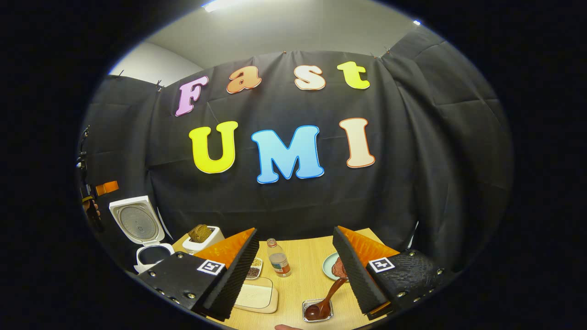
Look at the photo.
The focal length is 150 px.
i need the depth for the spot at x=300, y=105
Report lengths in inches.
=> The spot at x=300, y=105 appears at a camera distance of 31.1 inches.
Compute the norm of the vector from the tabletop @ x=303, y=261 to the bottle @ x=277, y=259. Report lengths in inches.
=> From the tabletop @ x=303, y=261 to the bottle @ x=277, y=259 it is 7.3 inches.
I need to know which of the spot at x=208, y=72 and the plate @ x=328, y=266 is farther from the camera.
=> Checking the spot at x=208, y=72 against the plate @ x=328, y=266, the farther from the camera turns out to be the spot at x=208, y=72.
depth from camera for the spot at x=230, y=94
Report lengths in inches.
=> Along the camera's viewing axis, the spot at x=230, y=94 is 30.1 inches out.
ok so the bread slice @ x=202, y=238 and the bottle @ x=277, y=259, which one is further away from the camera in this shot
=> Looking at the bread slice @ x=202, y=238 and the bottle @ x=277, y=259, the one further back is the bread slice.
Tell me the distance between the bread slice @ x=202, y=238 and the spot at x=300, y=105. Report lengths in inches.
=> Taking depth into account, the bread slice @ x=202, y=238 and the spot at x=300, y=105 are 36.4 inches apart.
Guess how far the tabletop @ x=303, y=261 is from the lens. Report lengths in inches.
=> From the lens, the tabletop @ x=303, y=261 is about 20.3 inches away.
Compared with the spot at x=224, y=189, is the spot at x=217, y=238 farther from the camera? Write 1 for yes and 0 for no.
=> 0
